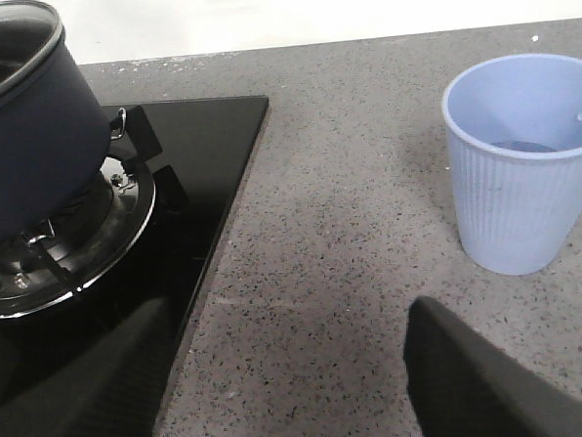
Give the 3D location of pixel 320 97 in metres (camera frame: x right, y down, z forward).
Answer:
(0.028, -0.115, 0.455)

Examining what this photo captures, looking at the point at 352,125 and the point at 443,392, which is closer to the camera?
the point at 443,392

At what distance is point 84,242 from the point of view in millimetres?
354

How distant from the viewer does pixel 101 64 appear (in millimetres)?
584

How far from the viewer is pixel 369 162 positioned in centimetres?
38.2

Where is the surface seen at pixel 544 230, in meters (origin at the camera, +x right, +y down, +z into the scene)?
(0.130, 0.006, 0.250)

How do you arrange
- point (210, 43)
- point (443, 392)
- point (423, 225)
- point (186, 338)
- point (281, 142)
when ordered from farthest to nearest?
point (210, 43), point (281, 142), point (423, 225), point (186, 338), point (443, 392)

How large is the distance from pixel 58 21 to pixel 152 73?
25.0cm

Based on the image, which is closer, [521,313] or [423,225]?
[521,313]

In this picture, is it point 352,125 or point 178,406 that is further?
point 352,125

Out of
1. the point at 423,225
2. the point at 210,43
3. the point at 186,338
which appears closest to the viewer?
the point at 186,338

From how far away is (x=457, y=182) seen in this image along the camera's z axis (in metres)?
0.254

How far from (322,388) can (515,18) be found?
1.316 feet

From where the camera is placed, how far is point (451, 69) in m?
0.443

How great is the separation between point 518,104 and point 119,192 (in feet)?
0.975

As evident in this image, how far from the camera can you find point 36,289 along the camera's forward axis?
341 mm

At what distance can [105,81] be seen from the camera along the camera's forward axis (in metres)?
0.552

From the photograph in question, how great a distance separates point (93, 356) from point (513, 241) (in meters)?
0.234

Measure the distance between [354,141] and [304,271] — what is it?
137mm

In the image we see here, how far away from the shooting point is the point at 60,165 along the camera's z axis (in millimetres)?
297

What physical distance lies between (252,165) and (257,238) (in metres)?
0.082

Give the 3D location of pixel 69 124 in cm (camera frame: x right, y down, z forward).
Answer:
(-13.8, -5.9, 30.0)

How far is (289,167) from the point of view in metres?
0.397
